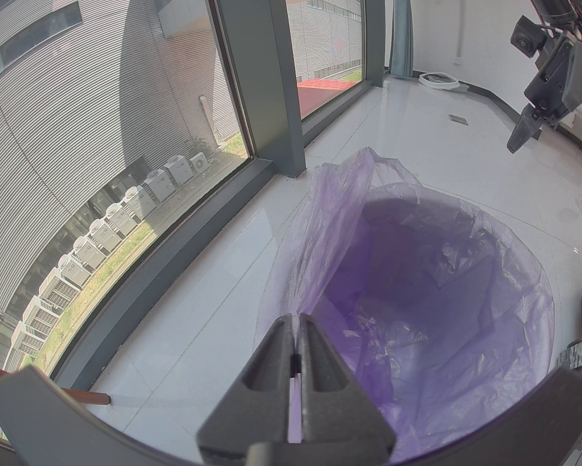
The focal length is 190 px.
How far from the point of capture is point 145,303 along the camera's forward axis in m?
0.355

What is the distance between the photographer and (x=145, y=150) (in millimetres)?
336

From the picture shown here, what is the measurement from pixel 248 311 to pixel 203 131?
0.445 metres

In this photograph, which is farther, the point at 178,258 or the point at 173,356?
the point at 178,258

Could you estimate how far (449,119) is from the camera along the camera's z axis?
81.9cm

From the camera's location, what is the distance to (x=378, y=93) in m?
1.164

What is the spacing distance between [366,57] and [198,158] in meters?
1.655

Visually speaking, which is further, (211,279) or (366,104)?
(366,104)

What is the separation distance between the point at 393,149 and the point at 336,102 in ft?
1.638

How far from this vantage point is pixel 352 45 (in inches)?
36.50

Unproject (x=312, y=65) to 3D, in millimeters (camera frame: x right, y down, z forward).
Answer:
(98, -758, 691)

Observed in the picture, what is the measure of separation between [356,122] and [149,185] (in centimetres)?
89.8

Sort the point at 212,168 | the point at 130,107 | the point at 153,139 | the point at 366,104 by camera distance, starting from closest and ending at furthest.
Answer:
the point at 130,107
the point at 153,139
the point at 212,168
the point at 366,104

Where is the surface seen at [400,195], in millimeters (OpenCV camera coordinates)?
(94, -31, 151)

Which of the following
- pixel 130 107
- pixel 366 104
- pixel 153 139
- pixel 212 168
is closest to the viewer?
pixel 130 107

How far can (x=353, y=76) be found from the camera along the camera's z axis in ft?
3.566

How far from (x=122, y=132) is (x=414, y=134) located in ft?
3.362

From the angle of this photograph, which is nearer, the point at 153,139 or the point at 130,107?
the point at 130,107

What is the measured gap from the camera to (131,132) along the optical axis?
0.294 meters

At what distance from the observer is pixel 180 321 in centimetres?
35.2

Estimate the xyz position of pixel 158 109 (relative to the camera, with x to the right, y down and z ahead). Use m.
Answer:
(-0.288, -0.264, 0.317)

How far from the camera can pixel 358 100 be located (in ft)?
3.465

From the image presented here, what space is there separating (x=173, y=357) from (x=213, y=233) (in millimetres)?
299
